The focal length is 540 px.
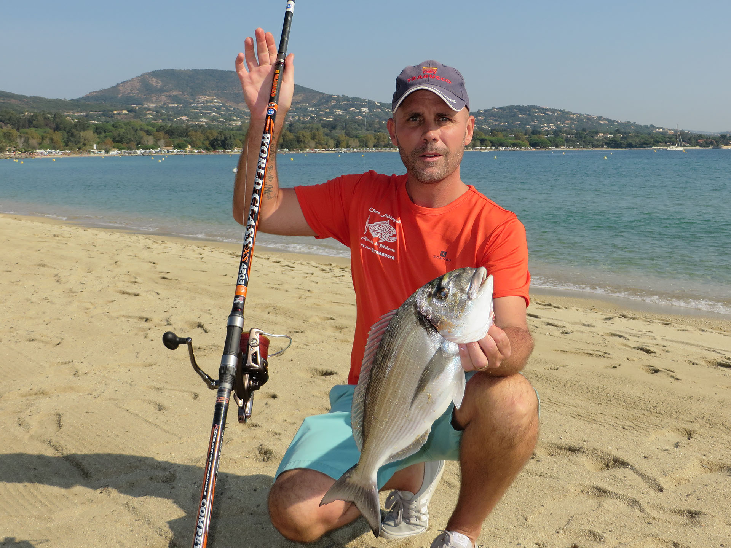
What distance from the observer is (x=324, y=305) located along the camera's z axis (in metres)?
6.50

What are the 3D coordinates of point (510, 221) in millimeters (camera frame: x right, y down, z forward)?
(701, -253, 2592)

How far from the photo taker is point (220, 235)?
15141 mm

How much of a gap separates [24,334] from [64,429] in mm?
1921

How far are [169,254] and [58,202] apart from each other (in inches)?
708

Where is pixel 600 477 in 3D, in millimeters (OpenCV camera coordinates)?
(1339, 1163, 3064)

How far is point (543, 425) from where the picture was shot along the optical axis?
3713 millimetres

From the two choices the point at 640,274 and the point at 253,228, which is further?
the point at 640,274

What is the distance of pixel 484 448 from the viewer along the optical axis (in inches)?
88.4

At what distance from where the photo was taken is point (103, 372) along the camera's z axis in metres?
4.20

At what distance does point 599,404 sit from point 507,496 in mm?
1560

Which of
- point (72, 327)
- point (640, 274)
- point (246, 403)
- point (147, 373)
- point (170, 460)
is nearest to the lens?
point (246, 403)

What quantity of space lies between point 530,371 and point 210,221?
15.1 m

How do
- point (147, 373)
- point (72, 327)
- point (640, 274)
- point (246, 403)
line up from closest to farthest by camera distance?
1. point (246, 403)
2. point (147, 373)
3. point (72, 327)
4. point (640, 274)

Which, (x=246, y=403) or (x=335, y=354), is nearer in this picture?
(x=246, y=403)

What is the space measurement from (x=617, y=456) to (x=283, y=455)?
6.71ft

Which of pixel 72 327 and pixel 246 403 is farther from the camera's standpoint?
pixel 72 327

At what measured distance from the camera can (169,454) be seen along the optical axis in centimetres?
322

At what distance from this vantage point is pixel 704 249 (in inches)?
487

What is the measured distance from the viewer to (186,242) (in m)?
13.3

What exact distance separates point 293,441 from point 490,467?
3.12 feet

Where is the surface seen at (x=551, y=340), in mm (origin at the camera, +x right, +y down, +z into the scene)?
(1943, 696, 5625)

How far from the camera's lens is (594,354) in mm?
5250
